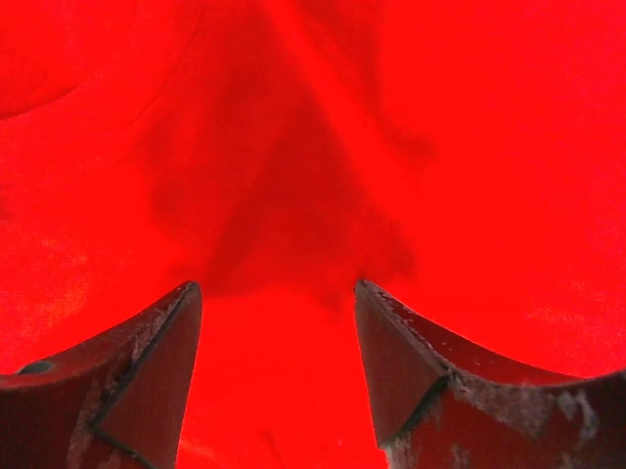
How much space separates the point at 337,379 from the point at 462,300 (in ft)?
0.189

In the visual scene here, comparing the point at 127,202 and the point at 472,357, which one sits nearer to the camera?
the point at 472,357

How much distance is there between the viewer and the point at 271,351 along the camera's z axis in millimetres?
165

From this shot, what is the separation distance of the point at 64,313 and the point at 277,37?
129 millimetres

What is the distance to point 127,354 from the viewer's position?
8.1 cm

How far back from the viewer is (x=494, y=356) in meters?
0.085

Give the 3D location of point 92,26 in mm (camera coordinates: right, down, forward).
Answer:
(-72, -68, 132)

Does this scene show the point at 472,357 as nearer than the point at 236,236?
Yes

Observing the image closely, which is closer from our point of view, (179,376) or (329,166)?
(179,376)

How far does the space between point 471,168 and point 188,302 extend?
0.354 ft

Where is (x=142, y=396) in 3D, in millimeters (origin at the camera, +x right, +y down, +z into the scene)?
(-35, 33, 83)

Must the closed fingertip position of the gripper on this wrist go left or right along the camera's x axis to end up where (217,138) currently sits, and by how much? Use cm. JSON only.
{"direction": "left", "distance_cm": 1.9}

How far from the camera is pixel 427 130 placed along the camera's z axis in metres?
0.153

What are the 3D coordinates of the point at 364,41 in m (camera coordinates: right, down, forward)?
(0.017, -0.066, 0.146)

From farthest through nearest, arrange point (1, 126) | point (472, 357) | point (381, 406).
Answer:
point (1, 126), point (381, 406), point (472, 357)

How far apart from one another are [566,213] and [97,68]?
170 mm

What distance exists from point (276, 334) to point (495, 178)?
9.8 cm

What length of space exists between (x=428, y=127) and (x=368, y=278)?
5.8 cm

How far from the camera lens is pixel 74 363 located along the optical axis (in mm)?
74

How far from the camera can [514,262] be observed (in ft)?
0.531

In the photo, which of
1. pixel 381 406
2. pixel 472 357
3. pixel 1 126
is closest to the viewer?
pixel 472 357

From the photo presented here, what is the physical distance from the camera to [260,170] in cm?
14.4

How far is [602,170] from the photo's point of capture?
15.6cm

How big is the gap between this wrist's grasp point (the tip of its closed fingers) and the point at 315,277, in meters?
0.015

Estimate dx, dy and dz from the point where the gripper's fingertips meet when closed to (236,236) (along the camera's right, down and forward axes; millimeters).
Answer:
(-14, -19, 1)

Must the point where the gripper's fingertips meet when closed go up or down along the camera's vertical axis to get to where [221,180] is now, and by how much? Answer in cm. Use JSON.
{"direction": "up", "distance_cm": 3.9}

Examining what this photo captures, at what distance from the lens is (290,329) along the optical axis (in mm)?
161
